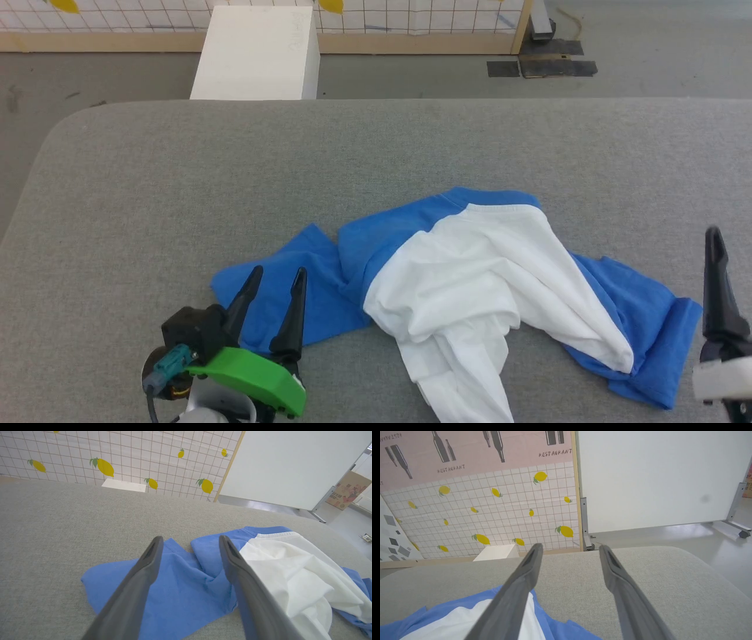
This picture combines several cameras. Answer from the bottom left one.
Operator: Camera-to-lemon-patterned tiled panel at pixel (x=116, y=457) range? Report lengths in mm.
Robot: 722 mm
Operator: Which object has the greater depth, the spot at pixel (x=209, y=527) or the spot at pixel (x=96, y=603)?
Robot: the spot at pixel (x=209, y=527)
Operator: How far from the camera would you say the spot at pixel (x=246, y=497) is? Report lengths in mm.
Robot: 1182 mm
Operator: the spot at pixel (x=313, y=570) or the spot at pixel (x=269, y=517) nearer to camera
Robot: the spot at pixel (x=313, y=570)
Operator: How much distance separates the camera from the spot at pixel (x=299, y=609)? Report lengths in mm.
Robot: 163 mm
Operator: Estimate, in the real 3D scene, the distance from the spot at pixel (x=246, y=497) to the spot at pixel (x=269, y=517). Report lengths in mm.
Robot: 819 mm
